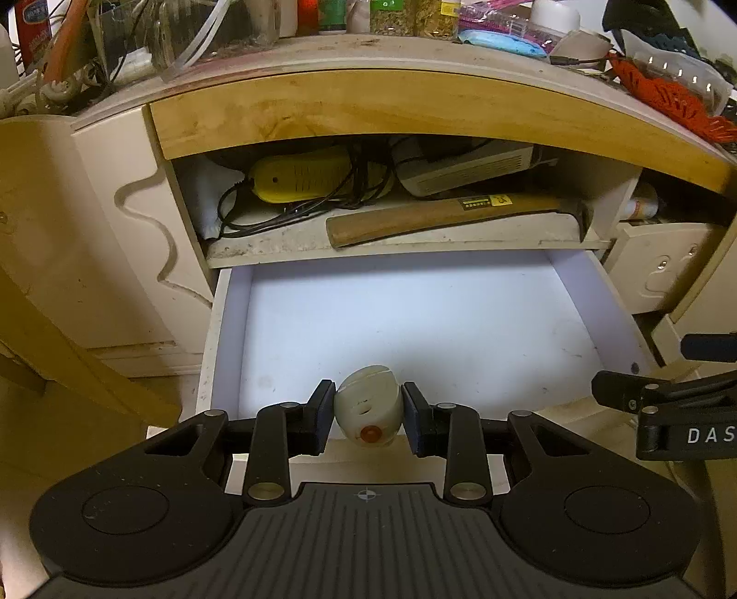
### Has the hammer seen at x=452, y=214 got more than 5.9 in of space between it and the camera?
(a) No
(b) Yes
(b)

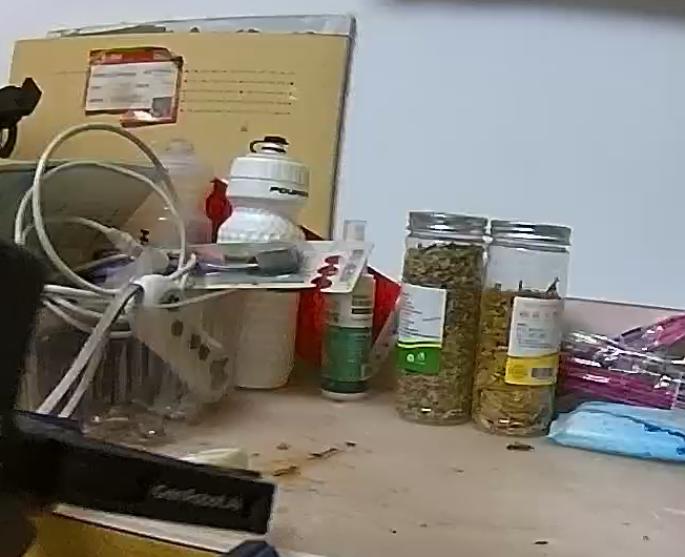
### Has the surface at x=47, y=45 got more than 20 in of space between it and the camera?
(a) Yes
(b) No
(a)

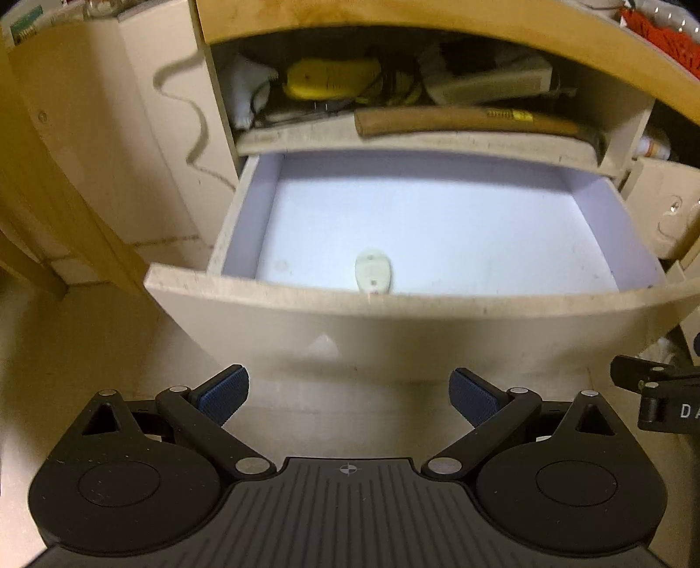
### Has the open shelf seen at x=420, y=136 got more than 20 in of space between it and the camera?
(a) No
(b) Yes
(a)

